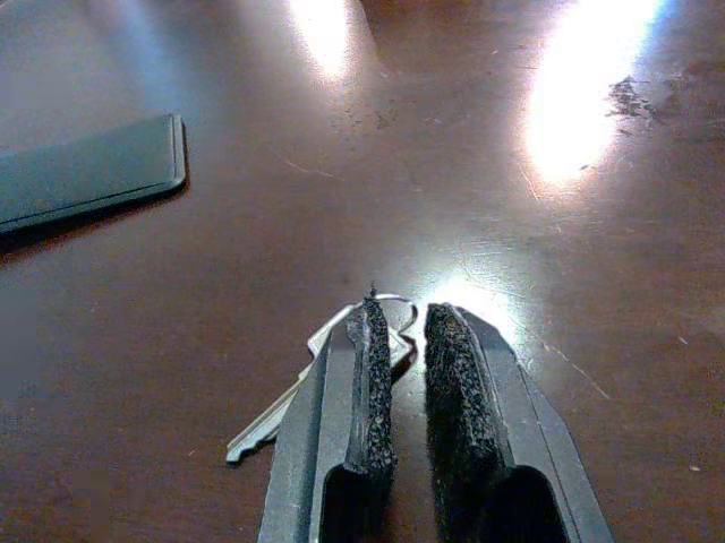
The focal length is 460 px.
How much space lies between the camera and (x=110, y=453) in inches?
4.76

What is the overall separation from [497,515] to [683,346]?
0.075 meters

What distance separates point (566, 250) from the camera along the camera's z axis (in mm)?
139

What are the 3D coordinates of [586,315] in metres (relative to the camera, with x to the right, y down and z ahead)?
(0.061, 0.013, 0.124)

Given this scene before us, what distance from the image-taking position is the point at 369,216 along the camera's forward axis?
0.538 ft

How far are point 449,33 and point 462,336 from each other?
8.30 inches

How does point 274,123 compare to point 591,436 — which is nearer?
point 591,436

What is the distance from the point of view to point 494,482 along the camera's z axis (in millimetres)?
68

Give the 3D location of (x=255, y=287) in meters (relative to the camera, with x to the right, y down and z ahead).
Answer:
(-0.035, 0.007, 0.150)

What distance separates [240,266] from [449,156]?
90 millimetres

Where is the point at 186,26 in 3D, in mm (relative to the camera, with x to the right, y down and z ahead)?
(-124, -170, 320)

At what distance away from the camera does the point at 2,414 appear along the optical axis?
13.5cm

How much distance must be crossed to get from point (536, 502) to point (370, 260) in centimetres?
9.4

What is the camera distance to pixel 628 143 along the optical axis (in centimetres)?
16.6

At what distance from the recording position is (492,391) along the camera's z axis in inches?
3.03

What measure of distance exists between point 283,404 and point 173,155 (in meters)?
0.138

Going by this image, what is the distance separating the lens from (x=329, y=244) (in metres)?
0.158

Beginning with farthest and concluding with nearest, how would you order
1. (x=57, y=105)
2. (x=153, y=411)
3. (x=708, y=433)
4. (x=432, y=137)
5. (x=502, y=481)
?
1. (x=57, y=105)
2. (x=432, y=137)
3. (x=153, y=411)
4. (x=708, y=433)
5. (x=502, y=481)

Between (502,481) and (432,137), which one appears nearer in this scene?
(502,481)

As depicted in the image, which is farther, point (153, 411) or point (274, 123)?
point (274, 123)

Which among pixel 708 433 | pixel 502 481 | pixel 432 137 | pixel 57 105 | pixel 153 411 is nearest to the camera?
pixel 502 481

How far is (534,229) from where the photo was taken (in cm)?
14.7

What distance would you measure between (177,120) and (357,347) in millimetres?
189
